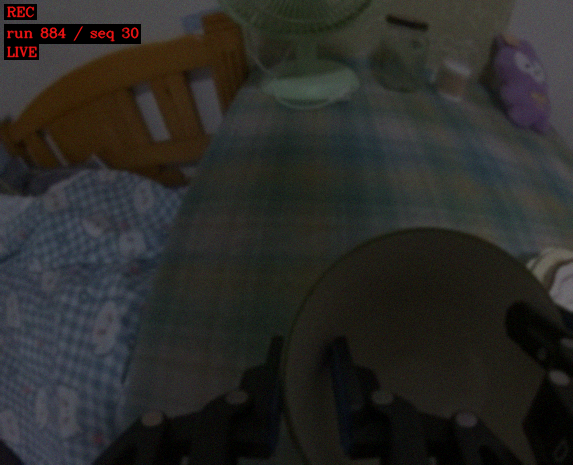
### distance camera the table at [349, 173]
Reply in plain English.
From where the picture was taken, the table at [349, 173] is about 285 millimetres away.

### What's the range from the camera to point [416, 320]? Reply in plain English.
The estimated depth of point [416, 320] from the camera is 132 millimetres.

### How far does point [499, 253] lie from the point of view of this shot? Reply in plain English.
Point [499, 253] appears at a camera distance of 104 millimetres.

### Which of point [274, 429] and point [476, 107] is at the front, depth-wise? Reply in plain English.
Between point [274, 429] and point [476, 107], the one more in the foreground is point [274, 429].

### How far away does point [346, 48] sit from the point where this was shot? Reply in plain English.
From the lens, point [346, 48] is about 479 millimetres away.

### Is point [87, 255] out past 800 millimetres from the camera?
No

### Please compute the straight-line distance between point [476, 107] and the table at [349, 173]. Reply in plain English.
The straight-line distance between point [476, 107] and the table at [349, 173] is 358 millimetres.

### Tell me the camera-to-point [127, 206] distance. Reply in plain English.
The depth of point [127, 206] is 640 millimetres.

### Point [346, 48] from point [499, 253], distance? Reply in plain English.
As the crow flies, point [346, 48] to point [499, 253] is 546 millimetres.

